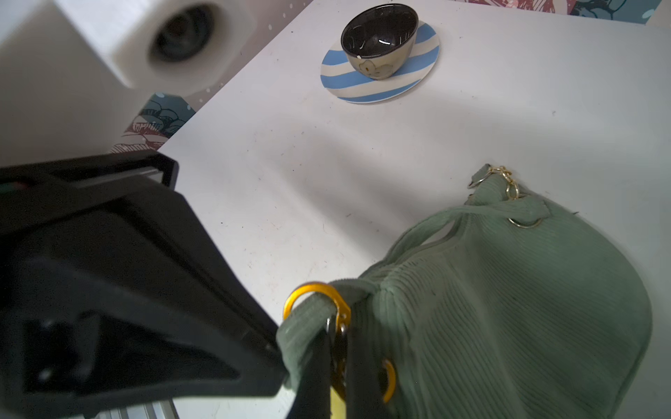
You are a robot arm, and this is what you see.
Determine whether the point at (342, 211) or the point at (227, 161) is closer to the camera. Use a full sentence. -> The point at (342, 211) and the point at (227, 161) differ in depth, and the closer of them is the point at (342, 211).
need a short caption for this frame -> Gripper at a green bag's strap
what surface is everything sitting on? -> a white tabletop
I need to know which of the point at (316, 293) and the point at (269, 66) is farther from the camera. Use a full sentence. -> Looking at the point at (316, 293) and the point at (269, 66), the one further back is the point at (269, 66).
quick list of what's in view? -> green fabric bag, dark bowl, striped plate, black gripper
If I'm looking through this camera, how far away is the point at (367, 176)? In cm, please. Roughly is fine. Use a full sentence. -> In this image, the depth of the point at (367, 176) is roughly 32 cm.
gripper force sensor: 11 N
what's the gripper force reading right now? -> The gripper force sensor reads 11 N.
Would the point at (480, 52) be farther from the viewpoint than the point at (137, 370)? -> Yep
